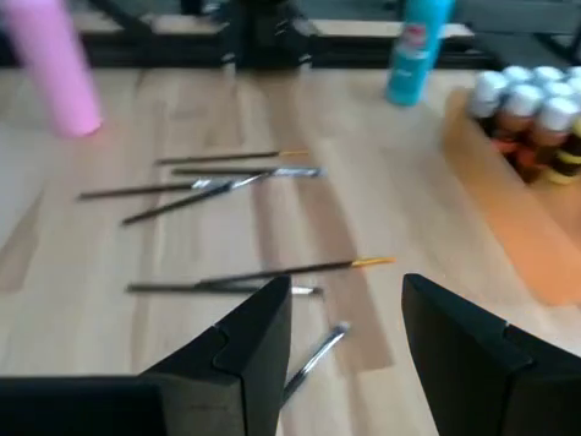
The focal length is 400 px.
In the image, the blue bottle at (415, 50) is, relative to the pink bottle at (43, 36), on the right.
Best lateral move for the gripper to clear the thin paintbrush at (363, 262): left.
The vertical direction in the picture that takes the blue bottle at (415, 50) to the thin paintbrush at (363, 262) is down.
